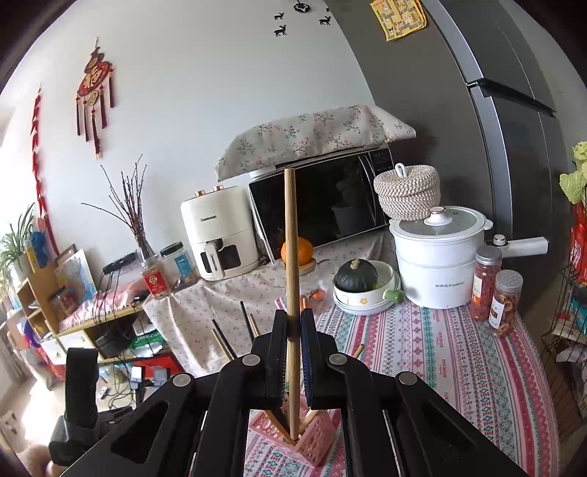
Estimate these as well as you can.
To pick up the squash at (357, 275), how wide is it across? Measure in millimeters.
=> 101 mm
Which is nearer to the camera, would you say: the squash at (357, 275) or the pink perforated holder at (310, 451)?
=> the pink perforated holder
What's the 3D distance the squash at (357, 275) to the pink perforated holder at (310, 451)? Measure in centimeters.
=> 37.9 cm
